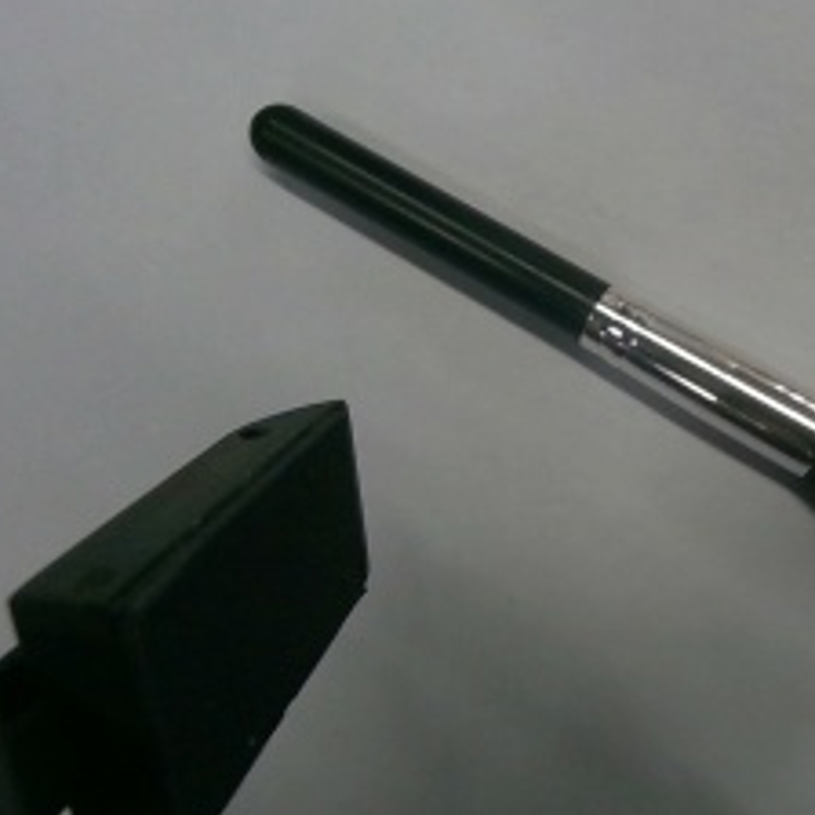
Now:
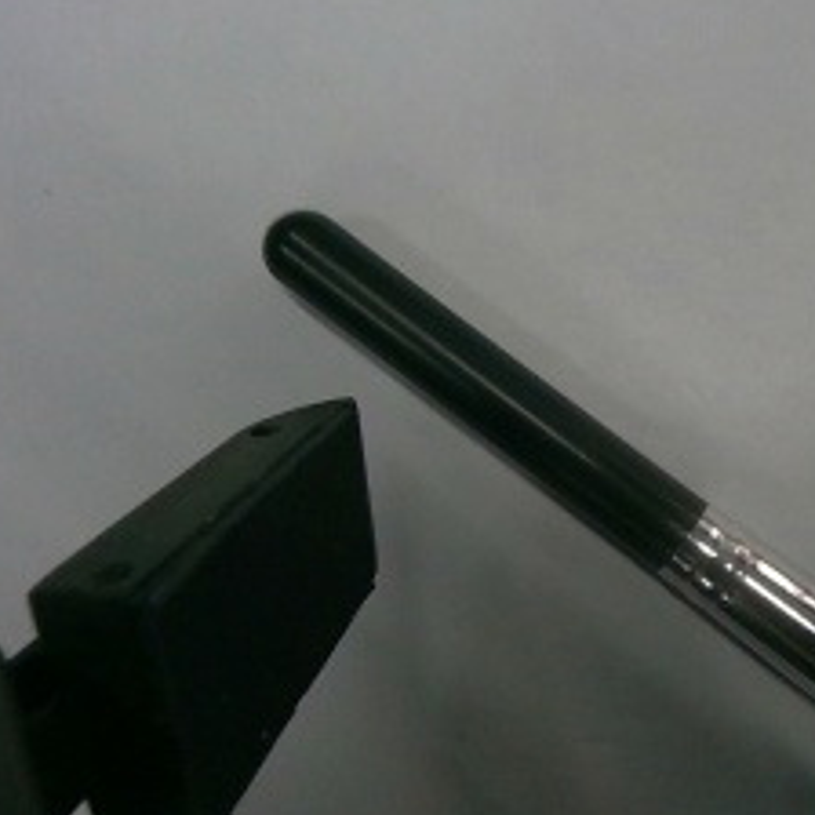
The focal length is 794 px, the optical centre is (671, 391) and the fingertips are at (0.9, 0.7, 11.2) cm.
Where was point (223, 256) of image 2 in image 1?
[218, 157]
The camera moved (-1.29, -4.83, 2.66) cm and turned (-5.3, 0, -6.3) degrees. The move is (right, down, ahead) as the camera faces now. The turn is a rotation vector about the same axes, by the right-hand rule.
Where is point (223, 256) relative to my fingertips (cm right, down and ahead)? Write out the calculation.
Same point in image 1: (218, 157)
Lens distortion: small
With the camera's turn undone = (218, 157) rotated by (5.3, 0, 6.3) degrees = (235, 24)
Parallax in y = 24 - 256 = -232 px
Pixels from centre = 24 - 391 = -367 px
Depth = (focal length * move down - pixels from centre * move ahead) / parallax = (794 * (-4.83) - (-367) * 2.66) / (-232) = (-3835.02 - (-976.22)) / (-232) = -2858.8 / (-232) = 12.3 cm
Right of the camera = (x - centre x) * depth / focal length = (223 - 671) * 12.3 / 794 = -6.9 cm
Down from the camera = (y - centre y) * depth / focal length = (256 - 391) * 12.3 / 794 = -2.1 cm
Offset = (right, down, depth) - fingertips = (-6.9, -2.1, 12.3) - (0.9, 0.7, 11.2) = (-7.8, -2.8, 1.1) cm
Would the fingertips close on that exact spot? no
